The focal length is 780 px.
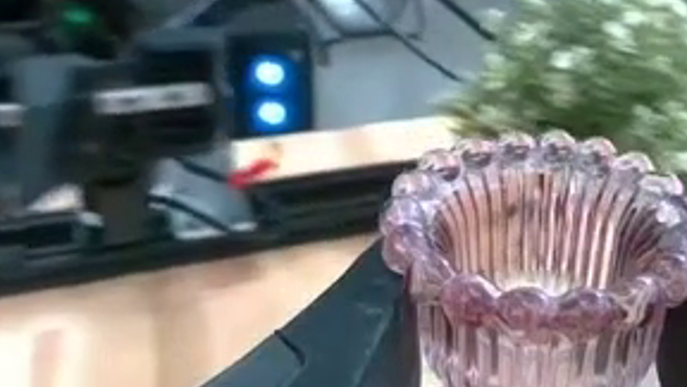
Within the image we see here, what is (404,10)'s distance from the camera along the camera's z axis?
11.695ft

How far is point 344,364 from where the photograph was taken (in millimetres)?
70

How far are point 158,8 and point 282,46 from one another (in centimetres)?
161.1

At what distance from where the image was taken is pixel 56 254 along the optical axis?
1.842ft

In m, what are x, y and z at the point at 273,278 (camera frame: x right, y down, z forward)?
(-0.046, 0.058, 0.559)

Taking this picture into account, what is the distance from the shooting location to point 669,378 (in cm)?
9.2

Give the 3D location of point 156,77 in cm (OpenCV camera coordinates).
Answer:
(-8.7, -5.5, 38.6)

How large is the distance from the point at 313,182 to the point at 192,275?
126mm

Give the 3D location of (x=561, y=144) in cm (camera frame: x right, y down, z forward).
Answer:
(3.1, -0.7, 10.7)

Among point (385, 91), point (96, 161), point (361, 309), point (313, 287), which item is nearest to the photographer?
point (361, 309)

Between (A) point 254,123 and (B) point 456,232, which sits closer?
(B) point 456,232

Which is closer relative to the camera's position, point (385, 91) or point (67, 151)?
point (67, 151)

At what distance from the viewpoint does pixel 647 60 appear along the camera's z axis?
1.261 ft

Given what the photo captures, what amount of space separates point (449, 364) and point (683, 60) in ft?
1.163

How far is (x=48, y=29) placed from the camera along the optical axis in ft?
1.249

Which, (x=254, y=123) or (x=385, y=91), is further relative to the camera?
(x=385, y=91)

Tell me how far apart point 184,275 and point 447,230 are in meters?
0.480

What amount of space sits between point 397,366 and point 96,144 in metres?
0.323

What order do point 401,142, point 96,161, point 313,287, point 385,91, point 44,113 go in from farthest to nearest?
point 385,91, point 401,142, point 313,287, point 96,161, point 44,113

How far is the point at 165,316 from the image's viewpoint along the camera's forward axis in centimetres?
52.8

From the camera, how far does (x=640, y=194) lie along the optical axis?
9.9cm

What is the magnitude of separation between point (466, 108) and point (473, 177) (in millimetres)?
340

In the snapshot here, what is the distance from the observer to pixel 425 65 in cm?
324.2
